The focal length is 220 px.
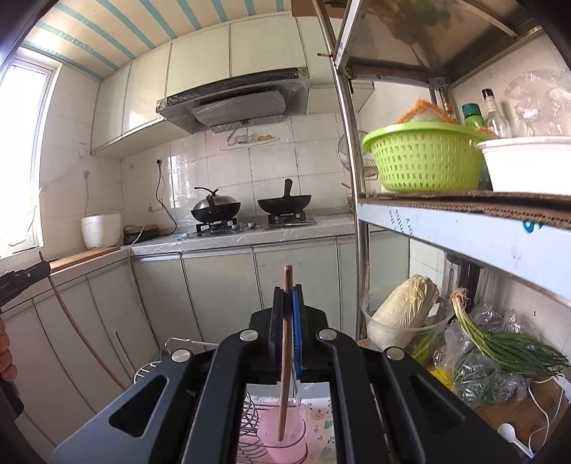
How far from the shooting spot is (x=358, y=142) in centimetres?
49.6

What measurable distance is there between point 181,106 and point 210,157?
522 millimetres

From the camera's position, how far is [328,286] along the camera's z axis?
1056 millimetres

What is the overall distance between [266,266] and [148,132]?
1.26m

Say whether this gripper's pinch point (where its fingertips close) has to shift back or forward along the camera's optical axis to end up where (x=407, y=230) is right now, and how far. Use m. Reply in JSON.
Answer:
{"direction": "forward", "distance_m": 0.146}

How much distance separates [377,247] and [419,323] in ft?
2.07

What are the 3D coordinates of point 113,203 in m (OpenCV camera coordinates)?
(-1.538, -0.287, 1.494)

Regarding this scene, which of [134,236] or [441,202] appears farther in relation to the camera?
[134,236]

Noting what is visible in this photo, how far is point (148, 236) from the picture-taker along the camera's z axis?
1328mm

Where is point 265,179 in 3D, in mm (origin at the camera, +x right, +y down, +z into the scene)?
(-152, -410, 1555)

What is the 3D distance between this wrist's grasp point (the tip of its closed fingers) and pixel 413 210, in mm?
216

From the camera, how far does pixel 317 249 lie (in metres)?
1.03

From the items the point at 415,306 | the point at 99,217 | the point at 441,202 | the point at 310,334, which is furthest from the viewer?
the point at 99,217

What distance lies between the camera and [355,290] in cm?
105.2

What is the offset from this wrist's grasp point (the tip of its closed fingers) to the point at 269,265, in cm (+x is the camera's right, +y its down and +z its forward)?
(-8.3, 10.3, 92.5)

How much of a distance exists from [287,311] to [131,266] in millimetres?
1360

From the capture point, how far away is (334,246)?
102.3 centimetres

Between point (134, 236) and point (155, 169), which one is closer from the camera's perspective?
point (134, 236)

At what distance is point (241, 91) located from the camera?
3.493ft

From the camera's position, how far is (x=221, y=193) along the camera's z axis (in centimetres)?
158.3

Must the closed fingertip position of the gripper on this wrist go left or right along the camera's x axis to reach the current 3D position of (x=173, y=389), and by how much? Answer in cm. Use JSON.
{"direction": "left", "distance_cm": 3.6}

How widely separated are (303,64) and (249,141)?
699mm

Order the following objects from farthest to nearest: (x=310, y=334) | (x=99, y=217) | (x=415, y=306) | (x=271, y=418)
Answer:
(x=99, y=217)
(x=415, y=306)
(x=271, y=418)
(x=310, y=334)

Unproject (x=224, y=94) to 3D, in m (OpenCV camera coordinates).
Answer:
(-0.359, -0.815, 1.040)

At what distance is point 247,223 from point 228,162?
0.55 meters

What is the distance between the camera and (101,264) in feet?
2.71

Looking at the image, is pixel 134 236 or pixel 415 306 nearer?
pixel 415 306
